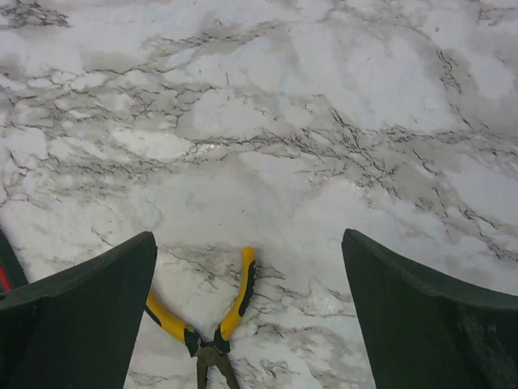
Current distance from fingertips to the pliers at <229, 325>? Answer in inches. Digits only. 6.3
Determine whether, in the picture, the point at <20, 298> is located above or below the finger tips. below
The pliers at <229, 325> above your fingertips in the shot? no
